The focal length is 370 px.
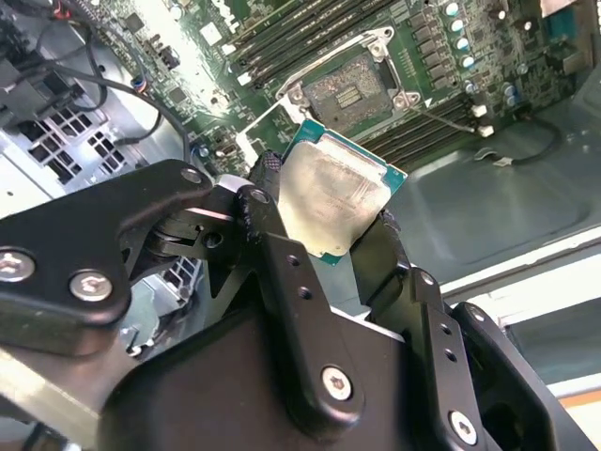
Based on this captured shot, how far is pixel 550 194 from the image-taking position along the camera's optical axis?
24.5 centimetres

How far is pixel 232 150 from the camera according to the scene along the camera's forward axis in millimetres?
334

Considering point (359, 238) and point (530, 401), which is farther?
point (359, 238)

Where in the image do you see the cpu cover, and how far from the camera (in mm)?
(268, 132), 325 mm

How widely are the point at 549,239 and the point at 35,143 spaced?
13.65 inches

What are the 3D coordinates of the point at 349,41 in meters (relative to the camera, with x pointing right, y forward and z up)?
(0.039, 0.280, 0.138)

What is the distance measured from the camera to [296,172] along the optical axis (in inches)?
5.42

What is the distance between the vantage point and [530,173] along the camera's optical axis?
26.9cm

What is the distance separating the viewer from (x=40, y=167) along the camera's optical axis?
0.263 meters

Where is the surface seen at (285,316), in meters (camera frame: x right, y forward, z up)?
(-0.002, 0.070, -0.017)

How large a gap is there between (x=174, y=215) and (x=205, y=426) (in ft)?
0.191

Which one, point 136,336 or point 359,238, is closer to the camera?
point 359,238

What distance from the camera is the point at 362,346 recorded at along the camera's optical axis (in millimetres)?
82

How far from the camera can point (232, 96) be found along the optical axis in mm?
307

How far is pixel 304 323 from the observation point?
0.070m

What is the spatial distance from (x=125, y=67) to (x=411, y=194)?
0.852 ft

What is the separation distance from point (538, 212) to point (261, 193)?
8.17 inches

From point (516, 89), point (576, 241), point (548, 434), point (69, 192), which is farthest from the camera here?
point (516, 89)
